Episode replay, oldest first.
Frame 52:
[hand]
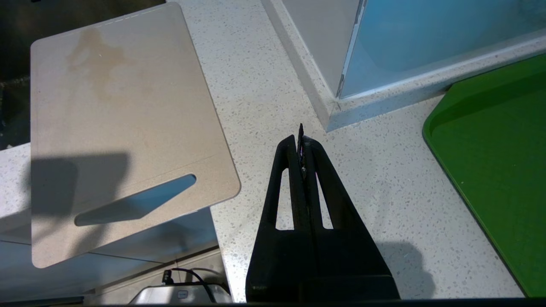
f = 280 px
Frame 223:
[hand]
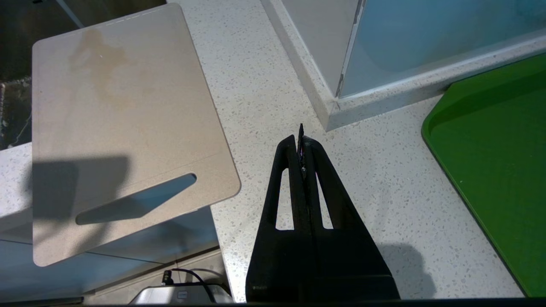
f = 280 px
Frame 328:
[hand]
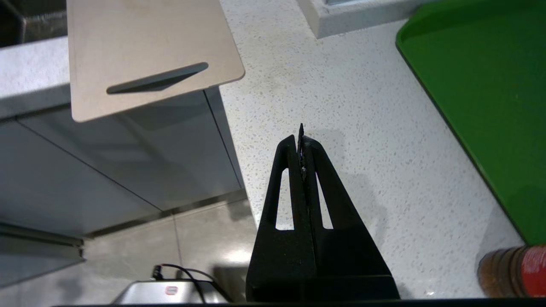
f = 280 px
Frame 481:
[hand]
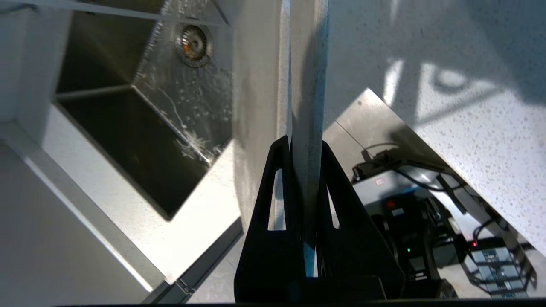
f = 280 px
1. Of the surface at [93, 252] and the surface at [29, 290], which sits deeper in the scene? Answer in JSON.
{"result": "surface at [93, 252]"}
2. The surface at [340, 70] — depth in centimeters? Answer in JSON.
{"result_cm": 35.0}
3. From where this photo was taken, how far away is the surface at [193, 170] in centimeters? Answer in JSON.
{"result_cm": 81.6}
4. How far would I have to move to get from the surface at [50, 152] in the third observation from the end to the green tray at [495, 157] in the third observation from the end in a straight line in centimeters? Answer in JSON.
{"result_cm": 57.7}
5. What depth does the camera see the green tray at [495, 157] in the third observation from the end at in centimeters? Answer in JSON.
{"result_cm": 34.3}
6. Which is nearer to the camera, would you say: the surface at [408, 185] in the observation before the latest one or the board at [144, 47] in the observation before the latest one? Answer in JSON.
{"result": "surface at [408, 185] in the observation before the latest one"}
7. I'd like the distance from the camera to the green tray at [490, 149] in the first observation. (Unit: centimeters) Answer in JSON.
{"result_cm": 34.6}
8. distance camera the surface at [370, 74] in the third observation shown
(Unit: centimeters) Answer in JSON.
{"result_cm": 41.2}
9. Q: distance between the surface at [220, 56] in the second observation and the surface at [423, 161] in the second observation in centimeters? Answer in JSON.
{"result_cm": 33.1}
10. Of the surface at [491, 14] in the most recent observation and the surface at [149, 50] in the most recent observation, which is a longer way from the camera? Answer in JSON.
{"result": "surface at [149, 50] in the most recent observation"}
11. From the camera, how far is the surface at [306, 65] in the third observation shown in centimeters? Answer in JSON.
{"result_cm": 41.9}
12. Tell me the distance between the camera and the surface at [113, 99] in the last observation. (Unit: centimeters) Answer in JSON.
{"result_cm": 79.5}
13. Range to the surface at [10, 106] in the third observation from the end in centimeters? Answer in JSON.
{"result_cm": 70.2}
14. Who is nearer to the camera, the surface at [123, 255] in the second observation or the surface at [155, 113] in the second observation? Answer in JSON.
{"result": "surface at [155, 113] in the second observation"}
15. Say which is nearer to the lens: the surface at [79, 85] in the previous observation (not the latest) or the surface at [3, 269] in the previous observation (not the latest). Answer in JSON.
{"result": "surface at [79, 85] in the previous observation (not the latest)"}
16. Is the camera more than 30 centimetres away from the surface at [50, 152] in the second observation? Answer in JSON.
{"result": true}
